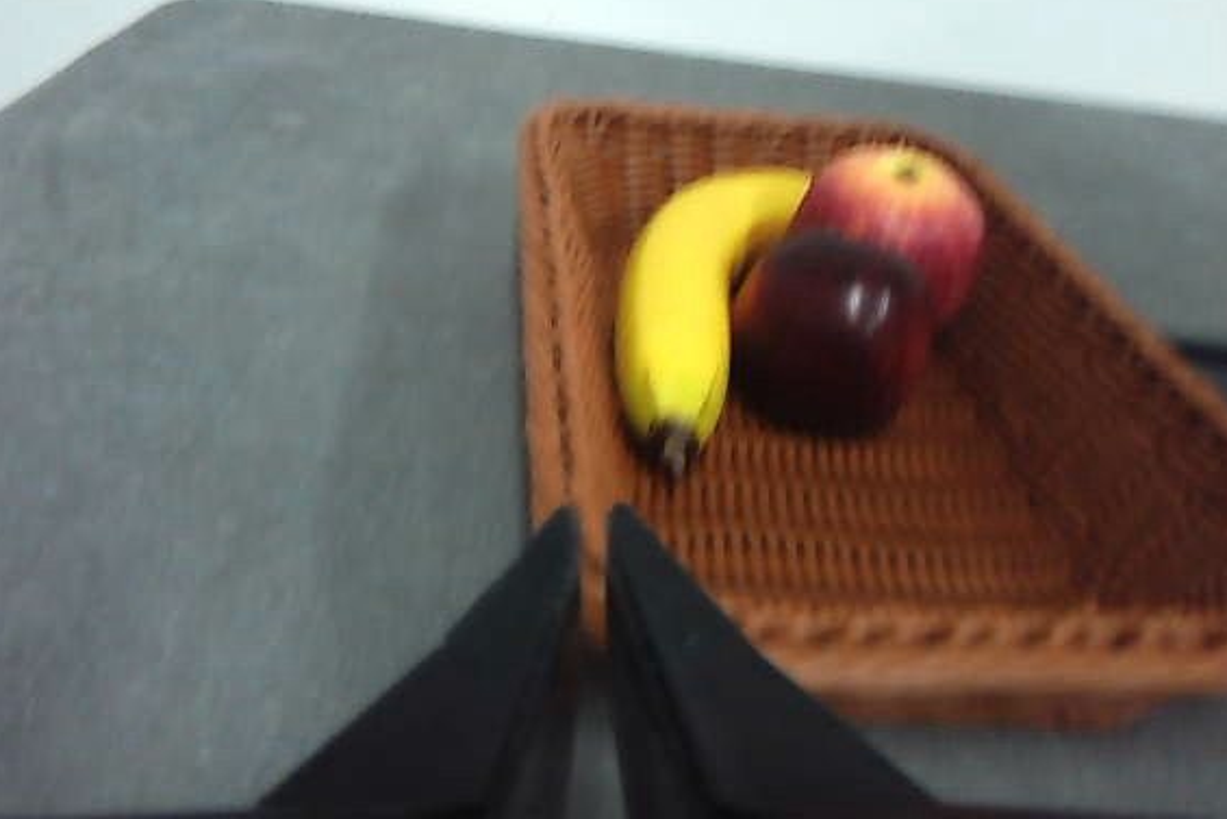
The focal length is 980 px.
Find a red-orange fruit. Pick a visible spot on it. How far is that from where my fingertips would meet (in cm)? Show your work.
Where the fingertips would meet: at (601, 535), depth ≈ 12.3 cm
Red-orange fruit: at (893, 211), depth ≈ 35.1 cm
Ahead = object depth - fingertip depth = 35.1 - 12.3 = 22.8 cm
Right of the fingertips ≈ 10.5 cm
Down from the fingertips ≈ -6.1 cm
Straight-line distance = sqrt(ahead^2 + right^2 + down^2) = sqrt(22.8^2 + 10.5^2 + (-6.1)^2) = 25.8 cm
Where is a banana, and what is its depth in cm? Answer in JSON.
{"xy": [685, 309], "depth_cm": 32.3}
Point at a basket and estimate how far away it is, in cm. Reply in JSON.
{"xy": [1013, 648], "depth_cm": 20.2}
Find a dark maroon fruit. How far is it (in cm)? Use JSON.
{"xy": [837, 331], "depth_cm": 31.0}
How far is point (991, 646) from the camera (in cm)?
20.2
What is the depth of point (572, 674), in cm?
10.9
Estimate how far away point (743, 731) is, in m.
0.074
